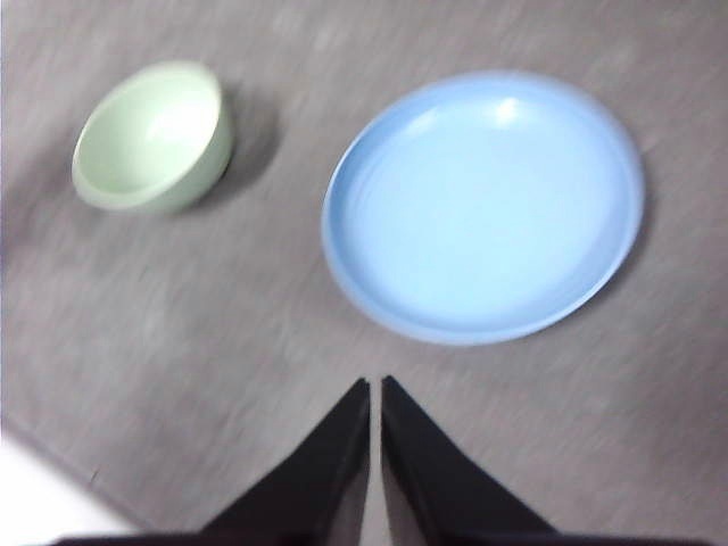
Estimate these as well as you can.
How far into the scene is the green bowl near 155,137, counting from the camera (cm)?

Roughly 48.3 centimetres from the viewpoint.

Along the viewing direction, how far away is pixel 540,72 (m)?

Maybe 0.386 metres.

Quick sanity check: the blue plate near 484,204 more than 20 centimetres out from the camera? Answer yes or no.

Yes

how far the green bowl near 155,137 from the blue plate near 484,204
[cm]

My estimate is 32.0 centimetres.

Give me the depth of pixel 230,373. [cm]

Roughly 36.0 centimetres from the viewpoint.

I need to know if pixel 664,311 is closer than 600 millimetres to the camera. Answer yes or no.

Yes

